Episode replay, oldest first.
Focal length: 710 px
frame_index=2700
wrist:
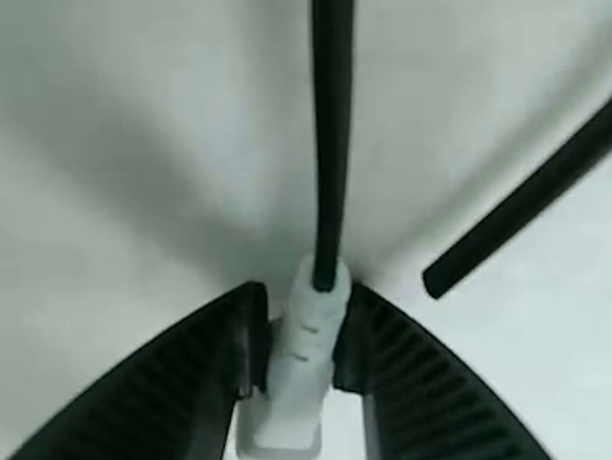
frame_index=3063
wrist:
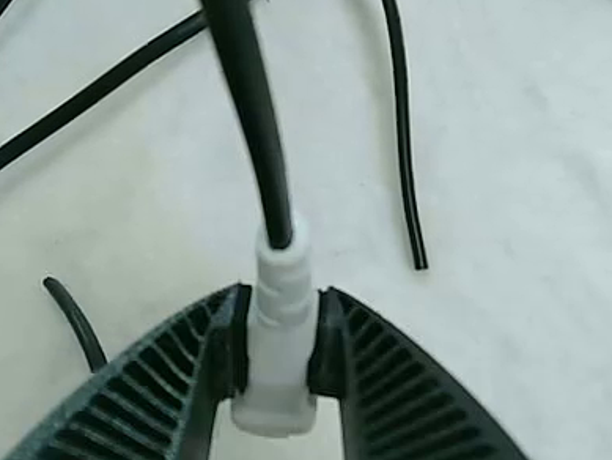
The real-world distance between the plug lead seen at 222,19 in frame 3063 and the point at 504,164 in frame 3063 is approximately 11.8 centimetres.
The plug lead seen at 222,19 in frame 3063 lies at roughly 7.9 centimetres from the camera.
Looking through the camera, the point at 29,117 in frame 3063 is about 22.2 centimetres away.
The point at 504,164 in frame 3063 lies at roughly 18.1 centimetres from the camera.
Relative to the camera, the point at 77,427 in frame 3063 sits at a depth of 9.4 centimetres.
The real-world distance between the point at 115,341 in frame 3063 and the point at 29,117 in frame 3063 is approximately 7.8 centimetres.
